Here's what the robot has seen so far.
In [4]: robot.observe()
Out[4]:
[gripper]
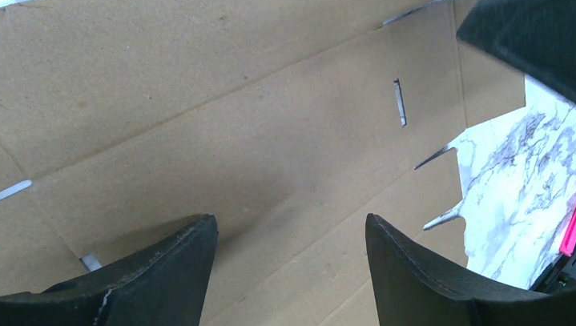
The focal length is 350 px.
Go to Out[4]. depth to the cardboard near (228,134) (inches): 6.0
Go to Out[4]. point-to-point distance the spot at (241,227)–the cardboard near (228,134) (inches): 1.7
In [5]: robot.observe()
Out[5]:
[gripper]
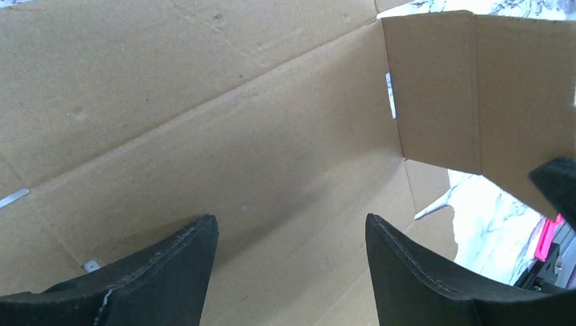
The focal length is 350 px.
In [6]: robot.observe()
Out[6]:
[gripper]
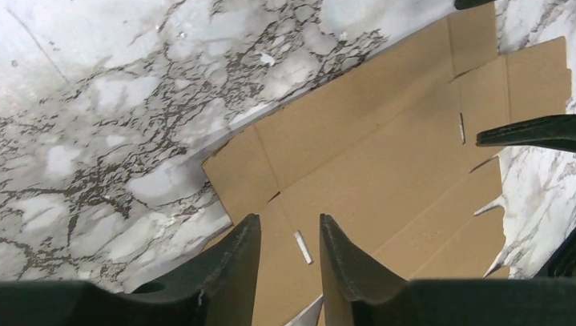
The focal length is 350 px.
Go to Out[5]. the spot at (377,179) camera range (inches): 8.6
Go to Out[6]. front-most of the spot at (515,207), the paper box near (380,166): paper box near (380,166)
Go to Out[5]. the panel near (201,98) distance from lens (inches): 5.7
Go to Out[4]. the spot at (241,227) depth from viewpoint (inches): 6.4
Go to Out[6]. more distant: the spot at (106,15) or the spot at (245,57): spot at (245,57)
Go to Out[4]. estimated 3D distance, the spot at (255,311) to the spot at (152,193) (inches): 3.2
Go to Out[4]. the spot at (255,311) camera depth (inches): 6.9
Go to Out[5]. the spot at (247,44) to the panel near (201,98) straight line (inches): 1.2
